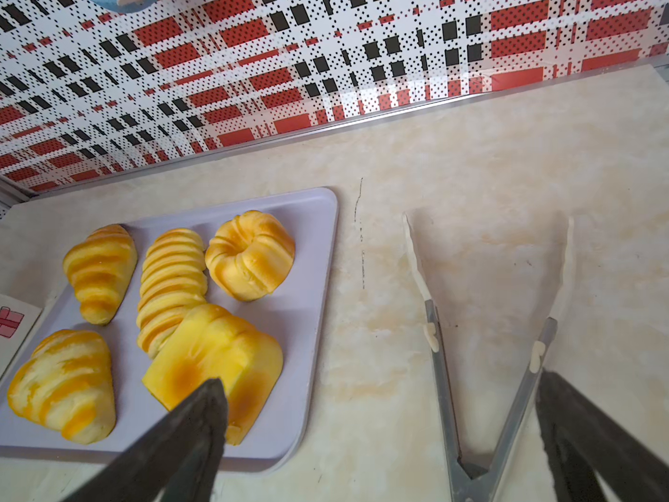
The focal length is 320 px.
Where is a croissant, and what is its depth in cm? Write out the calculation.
Position in the image: (59, 389)
Opposite edges: (29, 360), (114, 402)
Size in the image = sqrt((114 - 29)^2 + (402 - 360)^2) = 95 px
True size ≈ 9.6 cm
Distance = focal length * true size / size in the image = 320 * 9.6 / 95 = 32.3 cm
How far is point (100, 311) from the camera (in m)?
0.378
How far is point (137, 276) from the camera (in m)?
0.417
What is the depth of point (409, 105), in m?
0.508
